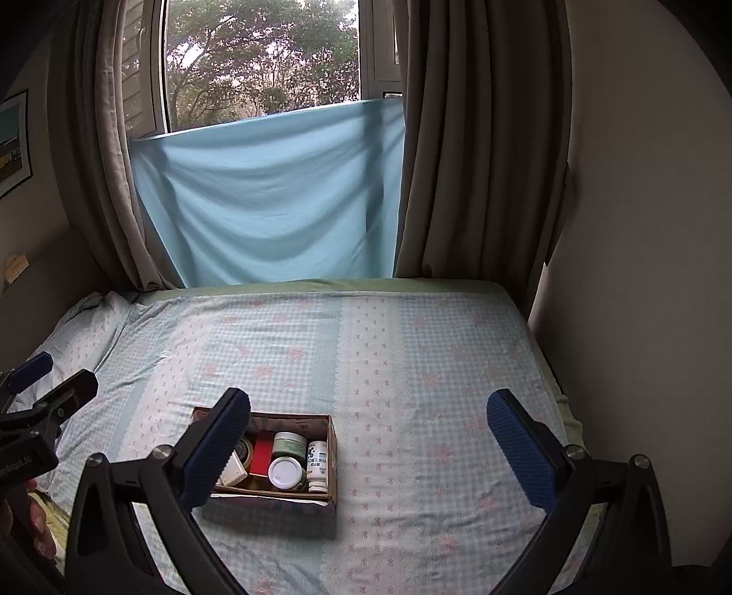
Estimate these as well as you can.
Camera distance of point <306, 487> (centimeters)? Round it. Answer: 45
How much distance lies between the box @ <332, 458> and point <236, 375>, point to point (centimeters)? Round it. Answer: 39
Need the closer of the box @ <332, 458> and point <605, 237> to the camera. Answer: box @ <332, 458>
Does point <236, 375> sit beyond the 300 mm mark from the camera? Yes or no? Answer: yes
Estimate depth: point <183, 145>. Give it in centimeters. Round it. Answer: 83
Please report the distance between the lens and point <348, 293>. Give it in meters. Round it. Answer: 0.93
